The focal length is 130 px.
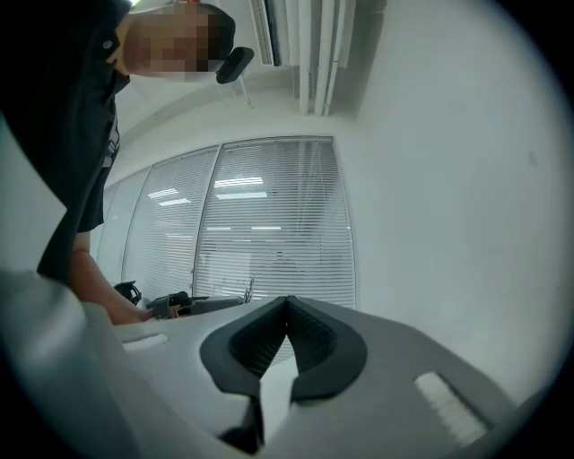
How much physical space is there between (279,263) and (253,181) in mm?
657

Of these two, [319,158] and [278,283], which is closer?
[278,283]

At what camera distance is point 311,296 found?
2.474 feet

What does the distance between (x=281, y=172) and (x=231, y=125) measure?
0.916 metres

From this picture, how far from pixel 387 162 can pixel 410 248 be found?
1.949 feet

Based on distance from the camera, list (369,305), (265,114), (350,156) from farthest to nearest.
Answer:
(265,114), (350,156), (369,305)

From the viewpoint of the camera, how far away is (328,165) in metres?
1.043

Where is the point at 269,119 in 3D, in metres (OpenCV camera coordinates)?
(-0.180, -1.124, 1.202)

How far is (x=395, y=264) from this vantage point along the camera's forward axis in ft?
2.275

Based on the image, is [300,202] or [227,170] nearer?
[300,202]

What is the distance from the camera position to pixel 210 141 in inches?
46.98

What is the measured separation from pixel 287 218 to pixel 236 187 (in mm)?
489

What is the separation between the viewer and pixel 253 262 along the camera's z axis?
2.748ft

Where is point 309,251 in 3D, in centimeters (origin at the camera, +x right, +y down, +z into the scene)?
(14.7, 15.9, 84.0)

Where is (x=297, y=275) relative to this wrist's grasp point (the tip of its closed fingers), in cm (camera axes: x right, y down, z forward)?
(7.2, 24.9, 69.2)

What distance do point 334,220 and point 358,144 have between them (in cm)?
79.1

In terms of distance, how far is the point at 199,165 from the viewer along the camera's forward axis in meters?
1.147

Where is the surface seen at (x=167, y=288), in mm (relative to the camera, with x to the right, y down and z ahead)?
(-942, 489, 807)

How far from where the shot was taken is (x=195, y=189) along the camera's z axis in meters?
1.054

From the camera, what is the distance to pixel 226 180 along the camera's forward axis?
105.0cm

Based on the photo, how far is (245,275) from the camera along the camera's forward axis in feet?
2.671

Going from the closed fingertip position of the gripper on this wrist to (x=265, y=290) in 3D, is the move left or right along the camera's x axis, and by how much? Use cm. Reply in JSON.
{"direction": "left", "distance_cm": 12.6}

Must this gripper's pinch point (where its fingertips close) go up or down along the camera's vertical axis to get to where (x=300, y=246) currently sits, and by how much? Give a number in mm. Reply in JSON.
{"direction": "down", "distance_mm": 73}

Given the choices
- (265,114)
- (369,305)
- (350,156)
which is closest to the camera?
(369,305)

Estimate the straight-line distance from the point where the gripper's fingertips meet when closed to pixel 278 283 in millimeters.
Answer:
746

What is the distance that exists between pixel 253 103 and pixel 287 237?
1.754 m
